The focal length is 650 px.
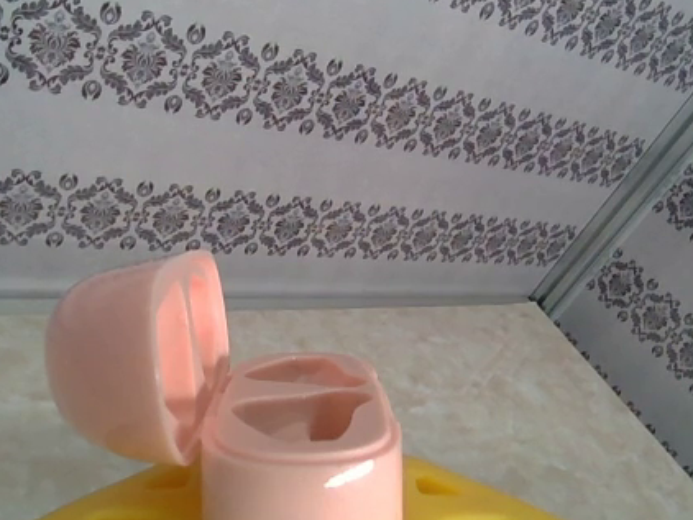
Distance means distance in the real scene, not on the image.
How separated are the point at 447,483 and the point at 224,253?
531 millimetres

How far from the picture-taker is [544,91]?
648 mm

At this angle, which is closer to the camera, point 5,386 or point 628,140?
point 5,386

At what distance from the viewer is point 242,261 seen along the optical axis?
61.2 cm

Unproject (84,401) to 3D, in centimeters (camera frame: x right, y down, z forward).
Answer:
(-2.6, 1.4, 6.3)

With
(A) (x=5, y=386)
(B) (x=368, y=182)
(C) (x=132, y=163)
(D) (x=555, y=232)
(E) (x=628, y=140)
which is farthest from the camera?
(D) (x=555, y=232)

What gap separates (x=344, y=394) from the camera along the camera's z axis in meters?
0.075

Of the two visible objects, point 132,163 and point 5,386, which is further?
point 132,163

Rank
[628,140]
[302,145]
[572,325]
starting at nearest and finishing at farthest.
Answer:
1. [302,145]
2. [628,140]
3. [572,325]

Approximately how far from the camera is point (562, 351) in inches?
31.66

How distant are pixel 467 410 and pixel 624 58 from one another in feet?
1.275

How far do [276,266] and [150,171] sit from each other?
184mm

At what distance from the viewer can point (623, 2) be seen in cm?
61.3

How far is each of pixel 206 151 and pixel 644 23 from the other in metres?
0.451

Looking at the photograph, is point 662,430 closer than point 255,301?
No

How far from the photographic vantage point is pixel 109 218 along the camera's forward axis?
506 millimetres

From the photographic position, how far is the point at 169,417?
0.063 m

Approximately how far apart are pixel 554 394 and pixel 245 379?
703 mm

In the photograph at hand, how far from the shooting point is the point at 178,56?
1.454 ft

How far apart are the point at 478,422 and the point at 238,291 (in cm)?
26.4

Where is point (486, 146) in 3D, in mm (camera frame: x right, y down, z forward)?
(141, -115, 666)

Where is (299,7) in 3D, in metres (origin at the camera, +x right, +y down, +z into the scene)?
(-0.034, -0.182, 0.462)

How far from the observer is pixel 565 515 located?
58.0cm
